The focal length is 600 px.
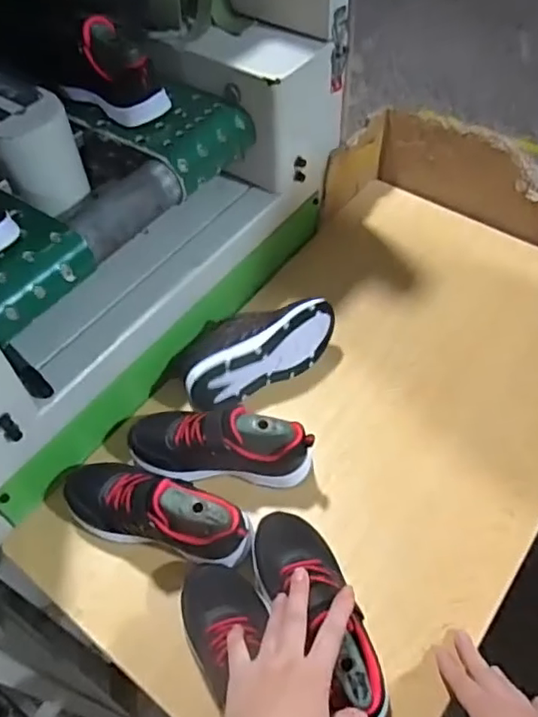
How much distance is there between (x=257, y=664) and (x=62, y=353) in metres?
0.390

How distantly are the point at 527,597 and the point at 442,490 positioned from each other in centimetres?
90.6

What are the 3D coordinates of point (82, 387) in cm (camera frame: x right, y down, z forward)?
(-20.9, 3.2, 67.1)

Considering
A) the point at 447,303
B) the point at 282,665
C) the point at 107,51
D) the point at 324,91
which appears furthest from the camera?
the point at 447,303

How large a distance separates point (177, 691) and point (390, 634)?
222 mm

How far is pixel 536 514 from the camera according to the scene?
0.687 meters

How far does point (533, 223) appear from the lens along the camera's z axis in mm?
917

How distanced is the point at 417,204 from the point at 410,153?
8.1 cm

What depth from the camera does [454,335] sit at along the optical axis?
84.9cm

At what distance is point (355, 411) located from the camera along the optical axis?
77.8 cm

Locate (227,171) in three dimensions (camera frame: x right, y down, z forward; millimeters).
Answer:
(-58, -261, 834)

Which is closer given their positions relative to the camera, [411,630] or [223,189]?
[411,630]

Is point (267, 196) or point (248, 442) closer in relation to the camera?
point (248, 442)

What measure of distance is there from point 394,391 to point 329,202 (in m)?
0.343

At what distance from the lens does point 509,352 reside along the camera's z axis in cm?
83.6

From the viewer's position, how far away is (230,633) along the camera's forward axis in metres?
0.535

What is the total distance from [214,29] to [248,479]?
1.868 ft

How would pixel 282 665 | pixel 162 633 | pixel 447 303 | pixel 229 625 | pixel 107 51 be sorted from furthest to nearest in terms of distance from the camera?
pixel 447 303, pixel 107 51, pixel 162 633, pixel 229 625, pixel 282 665

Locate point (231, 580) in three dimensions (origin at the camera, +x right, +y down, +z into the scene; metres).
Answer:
(-0.039, 0.230, 0.627)

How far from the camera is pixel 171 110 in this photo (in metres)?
0.751

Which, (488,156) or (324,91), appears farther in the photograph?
(488,156)

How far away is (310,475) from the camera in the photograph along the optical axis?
72.7 cm

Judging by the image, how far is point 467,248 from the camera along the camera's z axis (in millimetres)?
930
